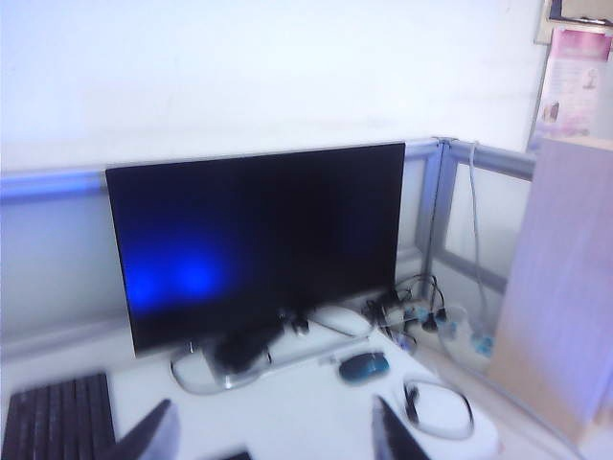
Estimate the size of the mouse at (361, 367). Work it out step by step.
Actual size ≈ 9.7 cm
Opposite edges: (340, 376), (386, 358)
Size in pixels = sqrt((386 - 340)^2 + (376 - 358)^2) = 49 px
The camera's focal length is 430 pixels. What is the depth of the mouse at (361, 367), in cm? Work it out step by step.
Distance from the camera = focal length * actual size / size in pixels = 430 * 9.7 / 49 = 85.1 cm
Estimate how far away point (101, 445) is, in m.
0.643
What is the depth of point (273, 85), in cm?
82.0
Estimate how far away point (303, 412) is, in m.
0.735
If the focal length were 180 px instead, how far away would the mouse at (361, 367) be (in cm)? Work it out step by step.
Distance from the camera = focal length * actual size / size in pixels = 180 * 9.7 / 49 = 35.6 cm
